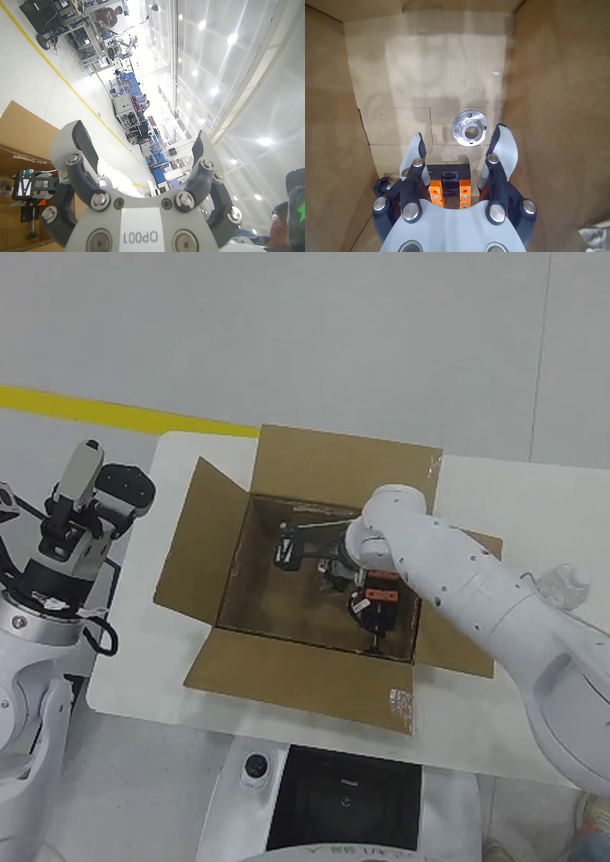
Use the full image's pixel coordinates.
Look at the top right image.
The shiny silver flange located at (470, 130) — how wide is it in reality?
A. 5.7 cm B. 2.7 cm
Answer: A
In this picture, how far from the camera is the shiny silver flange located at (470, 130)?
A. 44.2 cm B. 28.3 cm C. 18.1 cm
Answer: C
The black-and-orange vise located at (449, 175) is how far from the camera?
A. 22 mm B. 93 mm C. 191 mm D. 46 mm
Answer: C
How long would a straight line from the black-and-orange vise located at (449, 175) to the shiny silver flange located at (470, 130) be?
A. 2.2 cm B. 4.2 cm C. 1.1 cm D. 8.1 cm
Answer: D
